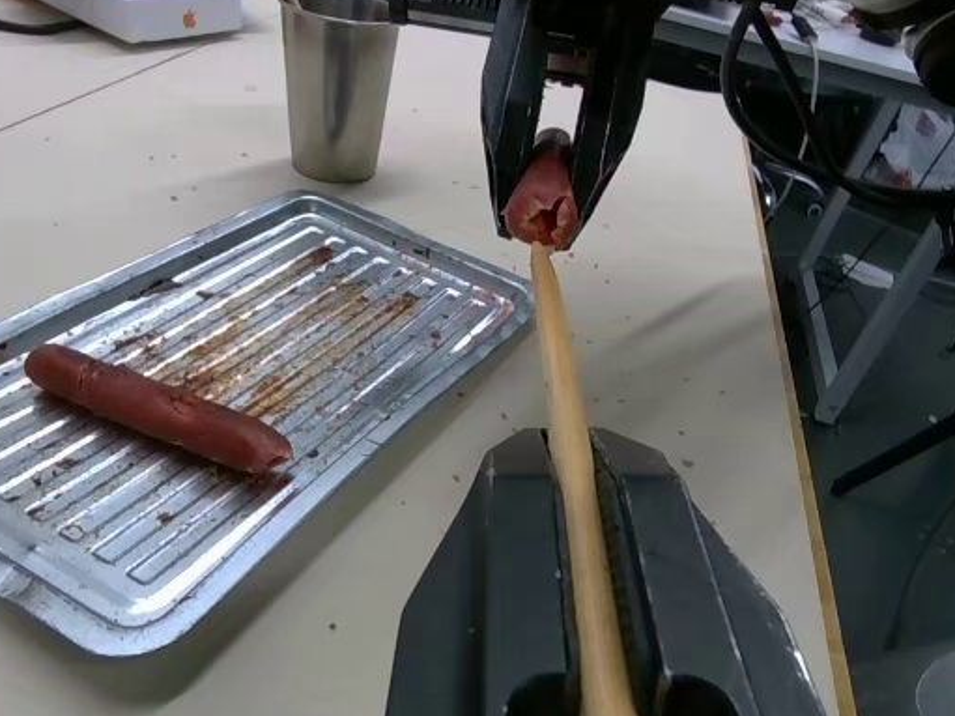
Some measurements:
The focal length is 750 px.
far object the small plain dull-silver metal cup at (339, 42) vs the sausage at (148, 406) = the small plain dull-silver metal cup
grip width for the sausage at (148, 406) = 0.016 meters
